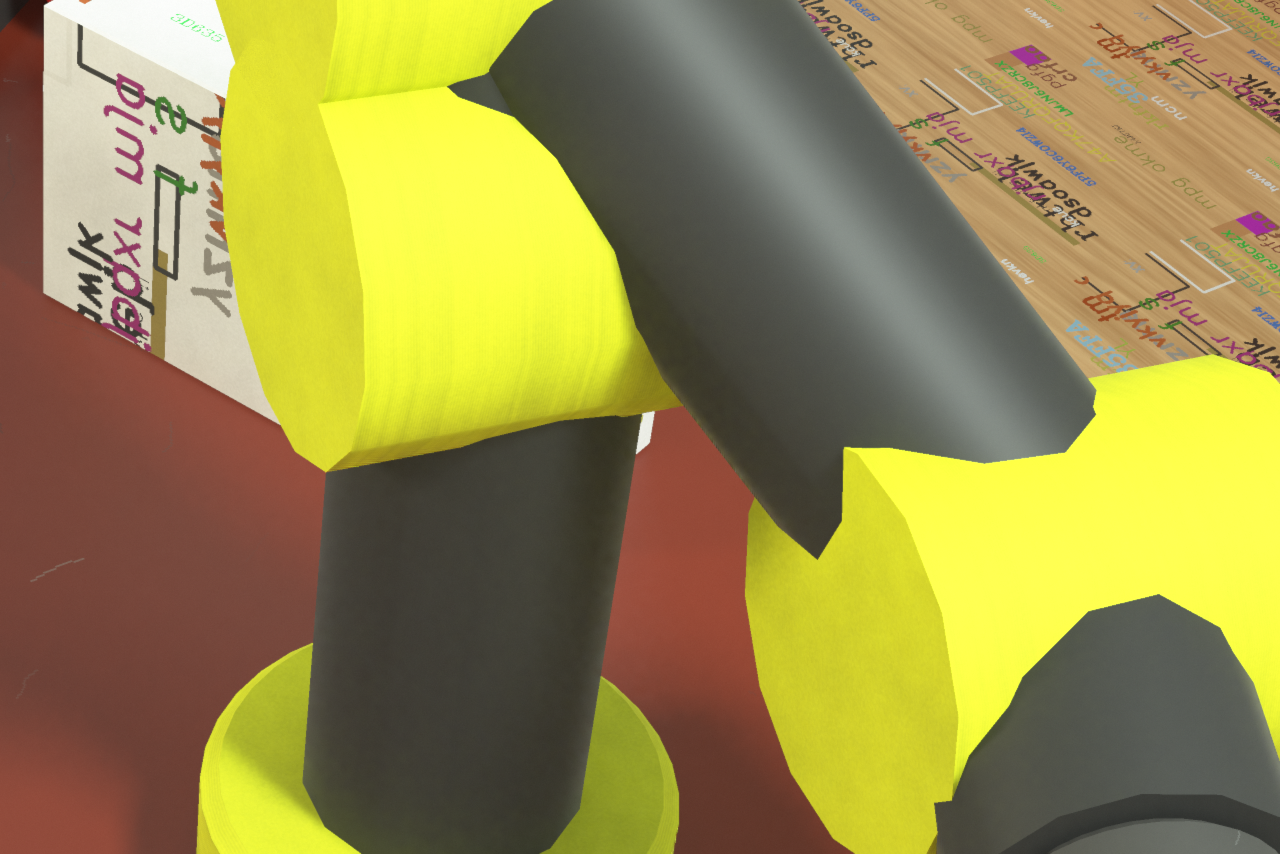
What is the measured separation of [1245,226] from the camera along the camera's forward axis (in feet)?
7.64

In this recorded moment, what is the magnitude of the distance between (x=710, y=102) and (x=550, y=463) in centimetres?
8.5

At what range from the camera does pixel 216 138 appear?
779 mm

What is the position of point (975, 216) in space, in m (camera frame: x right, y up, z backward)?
(0.251, 0.158, -2.293)

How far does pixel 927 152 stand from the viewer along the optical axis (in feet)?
7.72

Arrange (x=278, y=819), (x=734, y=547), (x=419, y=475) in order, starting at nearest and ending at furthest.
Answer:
1. (x=419, y=475)
2. (x=278, y=819)
3. (x=734, y=547)

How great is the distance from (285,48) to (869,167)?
107mm

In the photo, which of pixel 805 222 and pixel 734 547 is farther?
pixel 734 547

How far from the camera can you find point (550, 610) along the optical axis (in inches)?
24.16

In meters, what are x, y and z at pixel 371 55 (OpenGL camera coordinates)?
(-0.046, 0.064, -0.530)

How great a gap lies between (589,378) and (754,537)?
0.05 meters

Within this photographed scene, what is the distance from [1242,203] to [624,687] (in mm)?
1677

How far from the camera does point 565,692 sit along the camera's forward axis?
2.081 ft

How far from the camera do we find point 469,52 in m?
0.54

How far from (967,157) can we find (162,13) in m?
1.61

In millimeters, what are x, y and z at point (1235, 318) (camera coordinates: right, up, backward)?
(434, 79, -2232)

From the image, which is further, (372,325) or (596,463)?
(596,463)

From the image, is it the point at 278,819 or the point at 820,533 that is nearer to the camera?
the point at 820,533

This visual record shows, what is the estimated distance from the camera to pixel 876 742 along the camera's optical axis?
0.55m

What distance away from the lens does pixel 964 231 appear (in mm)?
562

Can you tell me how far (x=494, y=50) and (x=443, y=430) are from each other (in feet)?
0.23

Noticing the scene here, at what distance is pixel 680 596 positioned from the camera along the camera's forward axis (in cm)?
78.7

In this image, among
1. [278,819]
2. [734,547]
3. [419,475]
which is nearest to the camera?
[419,475]
